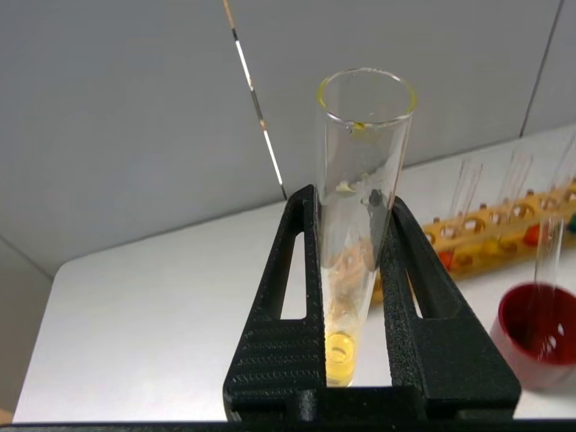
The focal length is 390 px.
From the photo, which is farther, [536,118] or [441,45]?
[536,118]

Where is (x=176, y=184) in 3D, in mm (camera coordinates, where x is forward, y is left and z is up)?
(588, 164, 47)

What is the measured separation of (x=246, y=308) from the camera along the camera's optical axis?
0.52 metres

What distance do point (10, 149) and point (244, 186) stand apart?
30.1 cm

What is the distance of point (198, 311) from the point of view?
1.756ft

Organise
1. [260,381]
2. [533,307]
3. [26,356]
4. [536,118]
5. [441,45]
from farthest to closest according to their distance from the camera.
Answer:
[26,356] → [536,118] → [441,45] → [533,307] → [260,381]

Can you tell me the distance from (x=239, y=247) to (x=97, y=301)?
22.0 cm

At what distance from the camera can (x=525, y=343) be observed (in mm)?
395

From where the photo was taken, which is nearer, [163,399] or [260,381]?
[260,381]

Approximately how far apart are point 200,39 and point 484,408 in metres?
0.47

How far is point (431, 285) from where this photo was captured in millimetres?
89

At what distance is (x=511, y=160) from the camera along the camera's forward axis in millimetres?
586

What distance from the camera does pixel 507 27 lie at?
1.564 ft

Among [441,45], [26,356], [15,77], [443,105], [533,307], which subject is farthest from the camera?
[26,356]

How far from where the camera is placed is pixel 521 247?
47.1 centimetres

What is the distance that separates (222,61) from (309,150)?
18.1cm

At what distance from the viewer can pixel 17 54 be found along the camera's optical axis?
0.42 meters

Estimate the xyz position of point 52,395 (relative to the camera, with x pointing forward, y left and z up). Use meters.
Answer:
(0.503, 0.294, -0.224)

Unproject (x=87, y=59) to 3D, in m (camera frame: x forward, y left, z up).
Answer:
(0.438, 0.220, 0.172)

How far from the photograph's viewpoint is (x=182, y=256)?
1.988ft

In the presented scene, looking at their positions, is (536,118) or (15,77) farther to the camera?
(536,118)

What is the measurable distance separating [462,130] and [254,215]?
0.36 metres

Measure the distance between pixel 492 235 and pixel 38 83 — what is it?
53.5 centimetres
